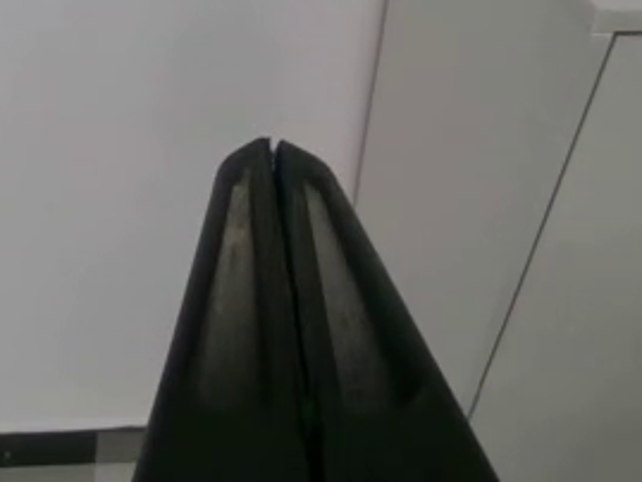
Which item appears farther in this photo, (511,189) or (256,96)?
(256,96)

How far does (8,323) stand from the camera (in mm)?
802

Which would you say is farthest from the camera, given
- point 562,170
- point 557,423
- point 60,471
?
point 60,471

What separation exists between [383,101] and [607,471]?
1.030 ft

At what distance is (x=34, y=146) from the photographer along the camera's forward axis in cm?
65.1

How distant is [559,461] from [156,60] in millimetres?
415

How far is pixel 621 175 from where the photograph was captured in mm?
370

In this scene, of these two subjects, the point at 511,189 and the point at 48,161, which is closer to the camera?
the point at 511,189

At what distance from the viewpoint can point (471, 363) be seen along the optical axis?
1.584 feet

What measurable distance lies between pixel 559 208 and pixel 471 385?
14.7cm

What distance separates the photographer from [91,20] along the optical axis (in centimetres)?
58.0

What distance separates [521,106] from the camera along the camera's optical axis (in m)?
0.400

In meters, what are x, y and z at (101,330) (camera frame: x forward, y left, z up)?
(0.831, 0.238, -0.096)

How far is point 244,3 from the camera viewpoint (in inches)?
23.33

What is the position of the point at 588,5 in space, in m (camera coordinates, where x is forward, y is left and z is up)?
(0.327, -0.105, 0.094)

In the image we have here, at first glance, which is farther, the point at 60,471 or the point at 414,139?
the point at 60,471

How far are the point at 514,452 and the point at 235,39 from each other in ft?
1.181

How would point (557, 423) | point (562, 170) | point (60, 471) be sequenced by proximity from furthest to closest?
point (60, 471) → point (557, 423) → point (562, 170)

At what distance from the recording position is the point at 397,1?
586mm

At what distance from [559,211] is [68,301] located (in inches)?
22.04

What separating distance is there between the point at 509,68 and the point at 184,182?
0.370 meters

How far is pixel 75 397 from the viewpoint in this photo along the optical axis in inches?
35.83

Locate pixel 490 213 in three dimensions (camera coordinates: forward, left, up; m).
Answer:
(0.446, -0.090, 0.016)
